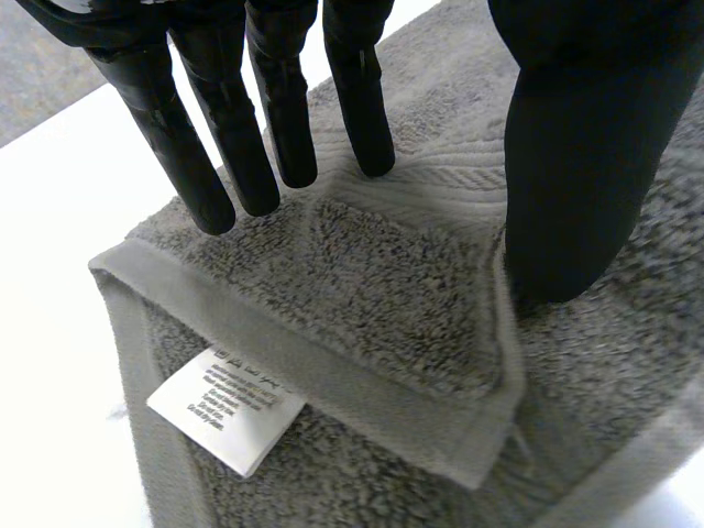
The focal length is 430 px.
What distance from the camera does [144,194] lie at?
0.347m

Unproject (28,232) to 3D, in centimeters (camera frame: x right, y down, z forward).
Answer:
(-28.0, -3.0, 36.8)

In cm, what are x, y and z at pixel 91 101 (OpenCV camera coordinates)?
(-33.7, -21.4, 55.2)

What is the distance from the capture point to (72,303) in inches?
10.79

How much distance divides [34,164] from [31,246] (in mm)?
189

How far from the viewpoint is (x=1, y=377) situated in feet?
0.803

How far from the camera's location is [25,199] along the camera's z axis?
0.421 m

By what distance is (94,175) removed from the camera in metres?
0.405

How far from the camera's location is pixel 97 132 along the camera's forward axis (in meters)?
0.475

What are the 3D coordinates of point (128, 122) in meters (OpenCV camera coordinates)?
(-0.244, -0.158, 0.466)

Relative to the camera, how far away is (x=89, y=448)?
19.2 cm

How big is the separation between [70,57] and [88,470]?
0.569 meters

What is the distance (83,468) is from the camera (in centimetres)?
18.7

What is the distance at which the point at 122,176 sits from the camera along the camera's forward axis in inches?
15.07
